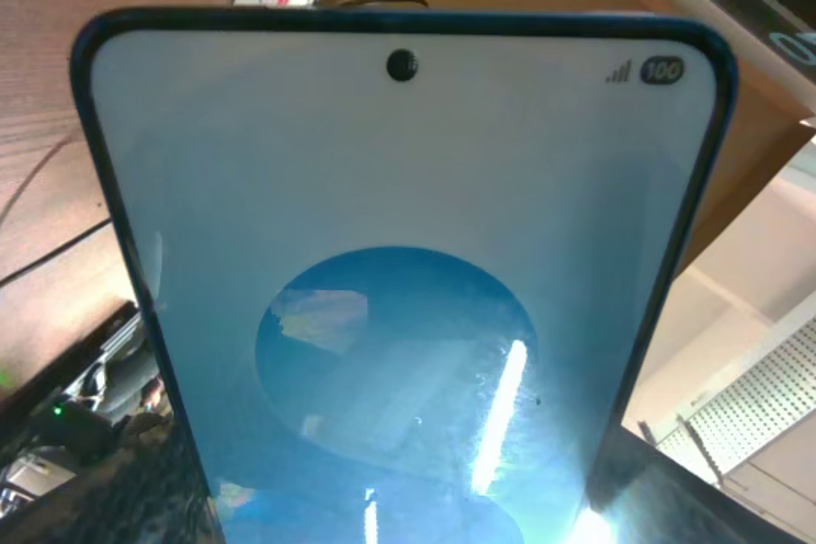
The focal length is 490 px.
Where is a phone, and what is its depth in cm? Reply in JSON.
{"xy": [401, 182], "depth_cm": 7.2}
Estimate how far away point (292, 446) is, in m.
0.094
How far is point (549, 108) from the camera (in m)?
0.066
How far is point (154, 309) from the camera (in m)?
0.081
